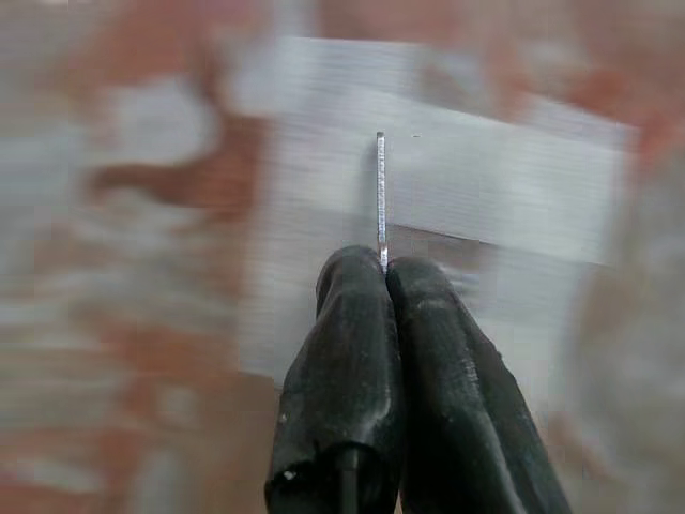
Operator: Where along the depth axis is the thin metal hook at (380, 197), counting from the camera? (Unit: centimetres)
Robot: 12.0
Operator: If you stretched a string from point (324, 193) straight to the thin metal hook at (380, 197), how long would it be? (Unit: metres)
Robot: 0.015
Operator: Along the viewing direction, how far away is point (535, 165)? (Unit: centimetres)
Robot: 12.2
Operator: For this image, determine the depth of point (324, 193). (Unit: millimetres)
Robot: 119
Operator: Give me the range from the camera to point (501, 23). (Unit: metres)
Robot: 0.113
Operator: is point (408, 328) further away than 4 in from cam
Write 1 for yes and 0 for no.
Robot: 0
